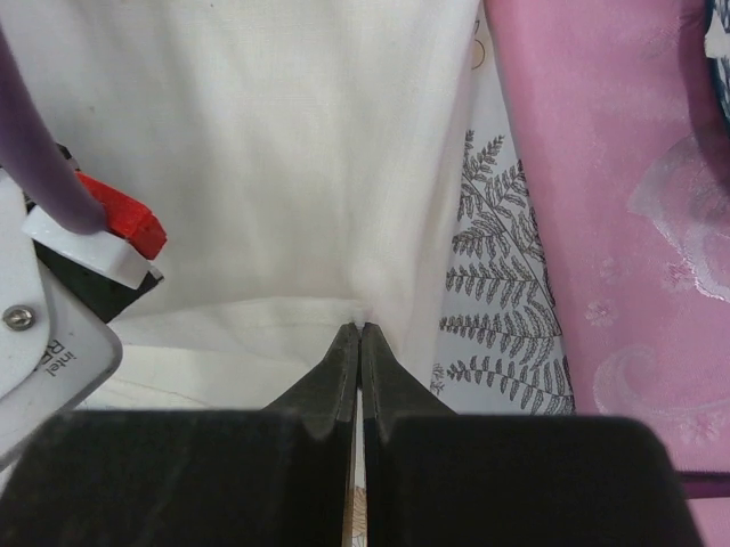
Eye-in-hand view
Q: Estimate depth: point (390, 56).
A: Roughly 0.180 metres
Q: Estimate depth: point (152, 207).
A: Roughly 0.213 metres
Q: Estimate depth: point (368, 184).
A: Roughly 0.186 metres
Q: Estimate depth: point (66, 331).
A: Roughly 0.092 metres
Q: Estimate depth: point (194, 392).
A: Roughly 0.222 metres
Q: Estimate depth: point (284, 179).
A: Roughly 0.199 metres
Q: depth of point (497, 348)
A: Roughly 0.186 metres
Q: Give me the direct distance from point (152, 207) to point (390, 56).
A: Roughly 0.130 metres
